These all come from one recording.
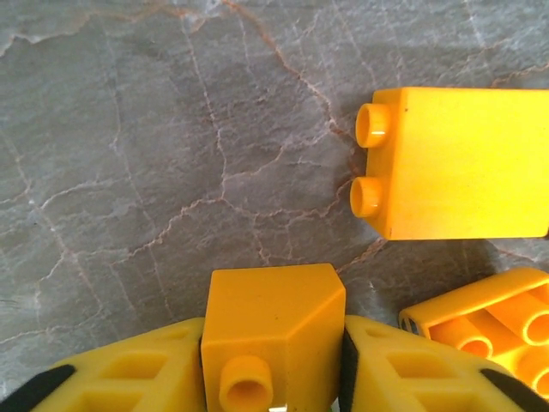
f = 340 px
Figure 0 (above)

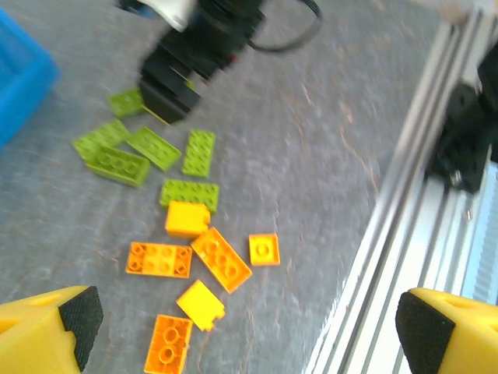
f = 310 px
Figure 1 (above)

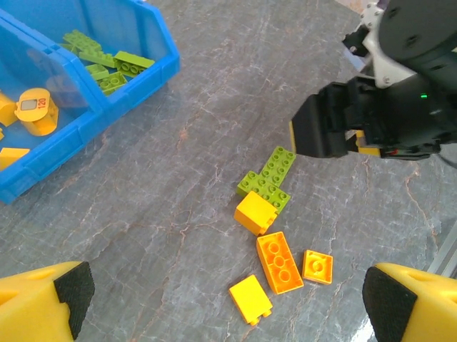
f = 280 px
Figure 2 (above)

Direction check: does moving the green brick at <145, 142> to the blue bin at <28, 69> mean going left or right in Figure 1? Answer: left
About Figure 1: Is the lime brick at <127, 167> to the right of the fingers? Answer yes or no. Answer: No
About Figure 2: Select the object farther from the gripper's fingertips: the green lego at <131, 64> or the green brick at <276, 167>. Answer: green lego
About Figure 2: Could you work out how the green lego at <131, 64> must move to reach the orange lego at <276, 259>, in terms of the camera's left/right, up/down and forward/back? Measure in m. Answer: right by 0.212; down by 0.275; back by 0.134
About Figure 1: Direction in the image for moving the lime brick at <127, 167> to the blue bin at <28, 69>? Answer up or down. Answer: up
